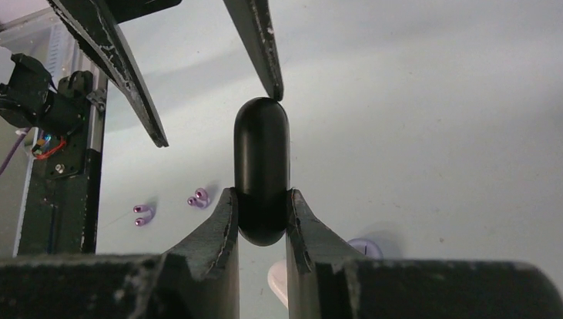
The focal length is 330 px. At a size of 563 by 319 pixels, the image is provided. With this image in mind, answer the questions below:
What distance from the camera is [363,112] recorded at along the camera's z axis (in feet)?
1.453

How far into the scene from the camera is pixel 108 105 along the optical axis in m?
0.557

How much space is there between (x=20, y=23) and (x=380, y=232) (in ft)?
2.794

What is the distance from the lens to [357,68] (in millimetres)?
467

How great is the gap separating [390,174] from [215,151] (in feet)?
0.784

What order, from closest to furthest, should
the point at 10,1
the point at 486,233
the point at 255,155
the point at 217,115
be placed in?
the point at 255,155, the point at 486,233, the point at 217,115, the point at 10,1

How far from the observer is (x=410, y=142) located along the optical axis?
415 mm

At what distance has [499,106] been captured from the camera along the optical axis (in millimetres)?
405

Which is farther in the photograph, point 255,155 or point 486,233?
point 486,233

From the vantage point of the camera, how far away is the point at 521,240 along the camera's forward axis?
35.4cm

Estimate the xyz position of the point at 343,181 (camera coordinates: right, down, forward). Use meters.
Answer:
(0.077, 0.027, 0.418)

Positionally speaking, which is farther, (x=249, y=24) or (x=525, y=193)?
(x=525, y=193)

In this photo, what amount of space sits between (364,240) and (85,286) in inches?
14.33

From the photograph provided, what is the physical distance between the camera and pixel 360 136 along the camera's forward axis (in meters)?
0.432

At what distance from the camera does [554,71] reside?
0.405 metres

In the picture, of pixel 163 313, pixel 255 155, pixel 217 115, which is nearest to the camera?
pixel 163 313

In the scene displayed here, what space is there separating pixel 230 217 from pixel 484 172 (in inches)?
14.61

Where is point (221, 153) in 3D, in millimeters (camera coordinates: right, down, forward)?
(-86, -8, 471)

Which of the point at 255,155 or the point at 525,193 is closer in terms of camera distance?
the point at 255,155

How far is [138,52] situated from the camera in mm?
582

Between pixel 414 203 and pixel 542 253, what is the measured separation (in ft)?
0.419

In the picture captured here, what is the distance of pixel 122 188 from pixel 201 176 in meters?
0.133

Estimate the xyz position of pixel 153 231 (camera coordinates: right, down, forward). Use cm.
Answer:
(-17.9, 10.1, 45.6)
